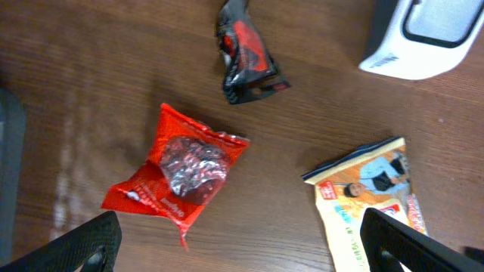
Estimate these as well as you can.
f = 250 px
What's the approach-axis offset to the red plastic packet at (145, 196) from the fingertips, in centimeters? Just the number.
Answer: 13.8
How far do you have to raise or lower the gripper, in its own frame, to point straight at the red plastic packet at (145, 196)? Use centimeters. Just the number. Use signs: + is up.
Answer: -10.2
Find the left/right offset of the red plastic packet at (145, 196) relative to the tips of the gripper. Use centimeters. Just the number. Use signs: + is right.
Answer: -10.4
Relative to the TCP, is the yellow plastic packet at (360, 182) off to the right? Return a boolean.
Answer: true
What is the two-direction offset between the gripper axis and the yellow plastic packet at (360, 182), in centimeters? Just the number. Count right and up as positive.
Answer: (14.9, -11.6)
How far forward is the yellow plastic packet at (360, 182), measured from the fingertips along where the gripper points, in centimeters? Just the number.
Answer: 18.2
